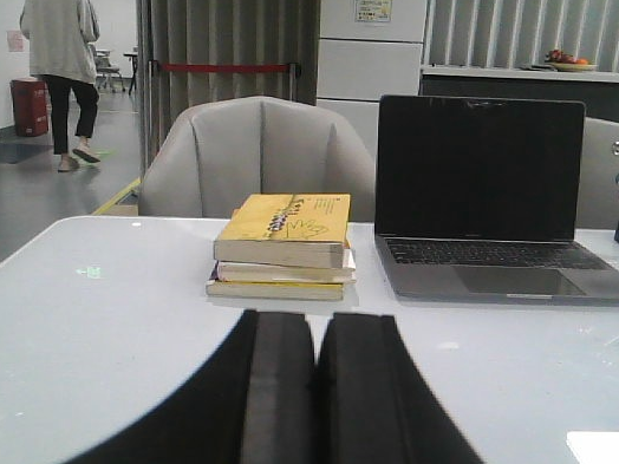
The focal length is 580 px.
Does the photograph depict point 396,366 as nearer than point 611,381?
Yes

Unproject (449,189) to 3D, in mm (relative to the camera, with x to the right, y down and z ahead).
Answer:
(205, -62, 843)

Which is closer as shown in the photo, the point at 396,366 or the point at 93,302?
the point at 396,366

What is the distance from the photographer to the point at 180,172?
1111mm

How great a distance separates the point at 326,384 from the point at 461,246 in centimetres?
75.4

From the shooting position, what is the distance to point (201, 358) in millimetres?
527

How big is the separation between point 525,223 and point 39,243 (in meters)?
0.69

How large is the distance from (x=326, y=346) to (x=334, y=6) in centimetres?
325.4

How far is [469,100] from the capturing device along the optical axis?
82.3 cm

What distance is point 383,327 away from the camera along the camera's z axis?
0.11 meters

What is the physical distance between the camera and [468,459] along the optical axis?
0.247 feet

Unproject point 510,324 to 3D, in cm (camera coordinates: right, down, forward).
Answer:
(21.2, 9.7, 61.1)

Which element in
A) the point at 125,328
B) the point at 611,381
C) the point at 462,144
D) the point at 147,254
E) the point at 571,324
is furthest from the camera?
the point at 462,144

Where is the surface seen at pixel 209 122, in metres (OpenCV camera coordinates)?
(-0.200, -0.221, 1.165)

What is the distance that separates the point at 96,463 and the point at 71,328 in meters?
0.55

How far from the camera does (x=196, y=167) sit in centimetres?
114.7

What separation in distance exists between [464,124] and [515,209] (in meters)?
0.15

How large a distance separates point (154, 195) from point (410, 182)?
48.7 cm

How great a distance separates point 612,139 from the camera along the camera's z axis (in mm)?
1106

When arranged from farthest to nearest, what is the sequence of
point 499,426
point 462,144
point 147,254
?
point 462,144
point 147,254
point 499,426

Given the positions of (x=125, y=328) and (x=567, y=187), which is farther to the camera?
(x=567, y=187)

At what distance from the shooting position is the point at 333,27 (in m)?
3.15

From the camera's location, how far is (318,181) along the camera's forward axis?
3.989ft
